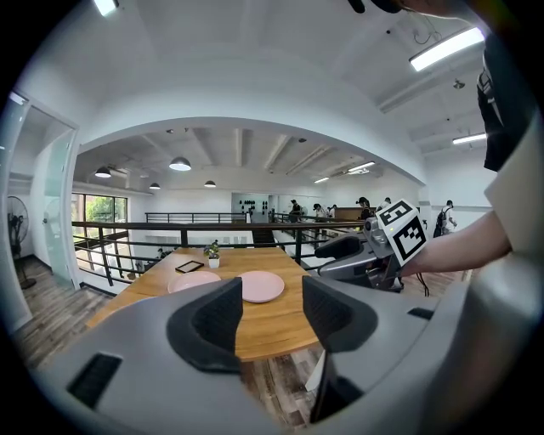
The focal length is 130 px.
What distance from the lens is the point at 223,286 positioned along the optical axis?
0.073 meters

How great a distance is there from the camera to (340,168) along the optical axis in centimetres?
522.7

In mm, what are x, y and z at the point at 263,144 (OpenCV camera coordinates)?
(-366, -2716, 4355)

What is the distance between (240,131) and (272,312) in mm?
4364

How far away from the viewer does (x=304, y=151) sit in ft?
15.090

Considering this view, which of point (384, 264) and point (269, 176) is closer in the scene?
point (384, 264)

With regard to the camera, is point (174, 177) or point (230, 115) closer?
point (230, 115)

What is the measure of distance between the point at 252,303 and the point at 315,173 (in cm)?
663.2

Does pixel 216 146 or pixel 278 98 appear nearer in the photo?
pixel 278 98

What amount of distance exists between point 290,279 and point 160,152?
19.319 feet

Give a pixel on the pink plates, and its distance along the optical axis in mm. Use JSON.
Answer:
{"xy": [262, 285], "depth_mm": 586}

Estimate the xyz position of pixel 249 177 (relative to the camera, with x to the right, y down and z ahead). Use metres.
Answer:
(-1.160, -1.945, 6.123)

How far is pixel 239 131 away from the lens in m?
3.421

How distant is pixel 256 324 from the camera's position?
34.8 centimetres

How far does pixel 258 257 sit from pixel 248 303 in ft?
1.730

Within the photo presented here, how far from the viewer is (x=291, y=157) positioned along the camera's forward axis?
517.6 cm

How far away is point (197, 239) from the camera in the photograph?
4.864m

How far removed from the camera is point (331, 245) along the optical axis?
24.8 cm
